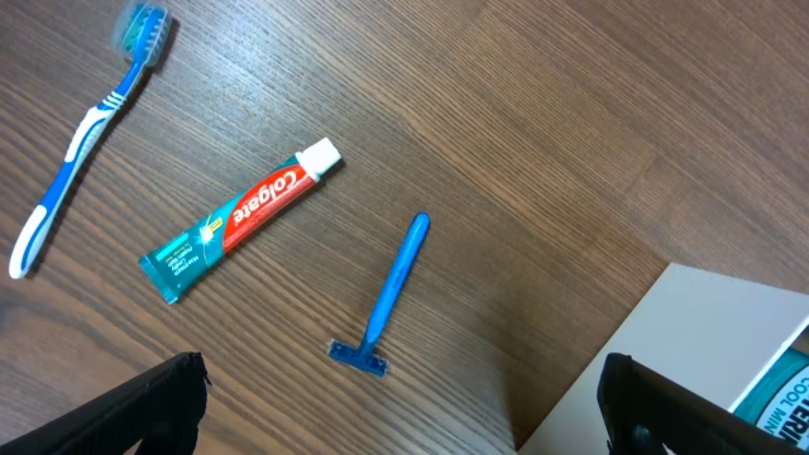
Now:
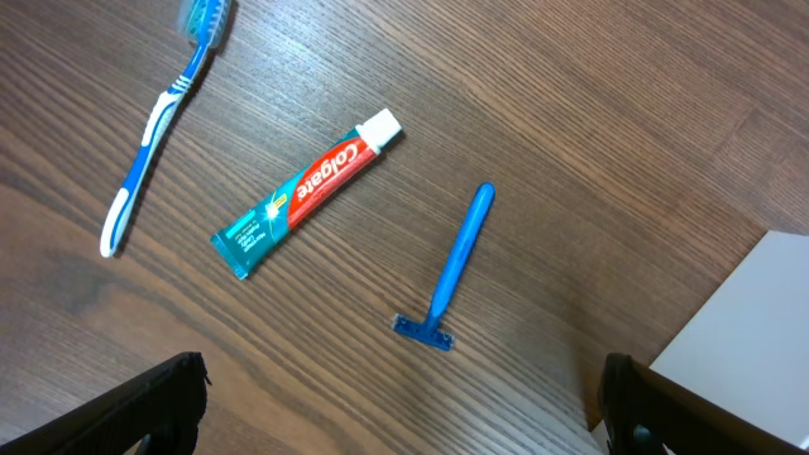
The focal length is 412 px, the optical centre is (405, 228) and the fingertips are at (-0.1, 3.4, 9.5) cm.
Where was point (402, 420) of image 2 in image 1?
[336, 446]
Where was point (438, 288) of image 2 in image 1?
[374, 314]
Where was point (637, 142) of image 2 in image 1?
[561, 179]
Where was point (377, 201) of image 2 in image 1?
[315, 227]
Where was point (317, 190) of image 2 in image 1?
[254, 215]
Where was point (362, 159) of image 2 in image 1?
[300, 186]
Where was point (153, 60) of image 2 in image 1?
[83, 73]
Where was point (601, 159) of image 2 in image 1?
[528, 194]
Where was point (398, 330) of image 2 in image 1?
[333, 355]
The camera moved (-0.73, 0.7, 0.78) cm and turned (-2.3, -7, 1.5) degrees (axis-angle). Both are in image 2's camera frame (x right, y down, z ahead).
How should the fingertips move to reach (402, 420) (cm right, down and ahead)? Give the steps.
In image 1: (336, 446)
Lens distortion: small
Without the rotation = (336, 446) rotated by (2.3, 7, -1.5) degrees = (393, 424)
Parallax in x = 393 - 402 = -9 px, too small to triangulate
Depth by eye ≈ 28.9 cm
Right of the camera = (x - centre x) · depth / focal length = (402 - 405) · 28.9 / 412 = -0.2 cm
Down from the camera = (y - centre y) · depth / focal length = (420 - 228) · 28.9 / 412 = 13.5 cm
From the fingertips = (right, down, depth) - fingertips = (-0.2, 13.5, 28.9) - (-0.1, 3.4, 9.5) = (-0.1, 10.1, 19.4) cm
Between the fingers? no
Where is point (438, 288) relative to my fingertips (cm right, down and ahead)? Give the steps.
In image 1: (374, 314)
Lens distortion: small
Without the rotation = (374, 314) rotated by (2.3, 7, -1.5) degrees = (426, 297)
Parallax in x = 426 - 438 = -12 px
Pixels from centre = 426 - 405 = 21 px
Depth = (focal length · move right - pixels from centre · move ahead) / parallax = (412 · (-0.73) - 21 · 0.78) / (-12) = (-300.76 - 16.38) / (-12) = -317.14 / (-12) = 26.4 cm
Right of the camera = (x - centre x) · depth / focal length = (438 - 405) · 26.4 / 412 = 2.1 cm
Down from the camera = (y - centre y) · depth / focal length = (288 - 228) · 26.4 / 412 = 3.8 cm
From the fingertips = (right, down, depth) - fingertips = (2.1, 3.8, 26.4) - (-0.1, 3.4, 9.5) = (2.2, 0.4, 16.9) cm
Between the fingers? no
